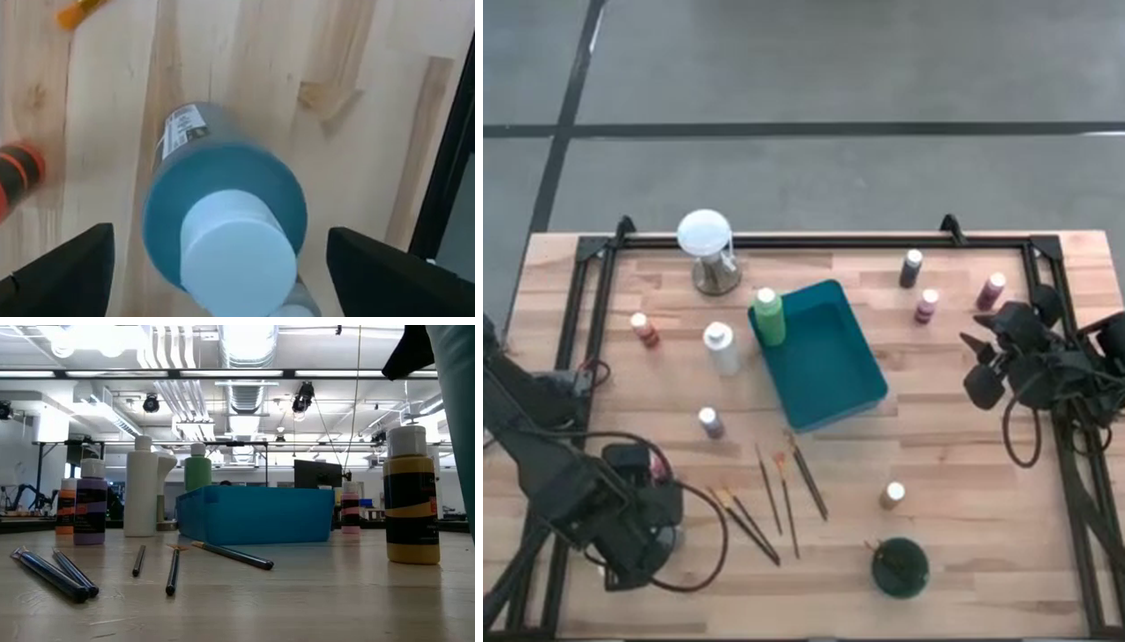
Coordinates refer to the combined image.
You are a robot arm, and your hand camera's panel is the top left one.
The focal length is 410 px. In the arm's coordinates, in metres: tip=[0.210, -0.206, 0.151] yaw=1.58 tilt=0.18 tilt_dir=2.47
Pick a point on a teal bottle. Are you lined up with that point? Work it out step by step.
Teal bottle: at (222, 218)
Where the gripper would land: (223, 241)
Offset right in the image ≈ -0.002 m
Offset up in the image ≈ 0.009 m
Image right, in the arm's axes = (cos(yaw), sin(yaw)) = (cos(1.58), sin(1.58)) = (-0.009, 1.000)
Image up, in the arm's axes = (-sin(yaw), cos(yaw)) = (-1.000, -0.009)
Move = offset right × image right + offset up × image up = -0.002 × (-0.009, 1.000) + 0.009 × (-1.000, -0.009) = (-0.009, -0.002) m
Target = tip + move = (0.210, -0.206) + (-0.009, -0.002) = (0.201, -0.208) m
Length of the move = √((-0.009)² + (-0.002)²) = 0.009 m
Lined up (within 0.02 m)? 0.009 < 0.02, so yes
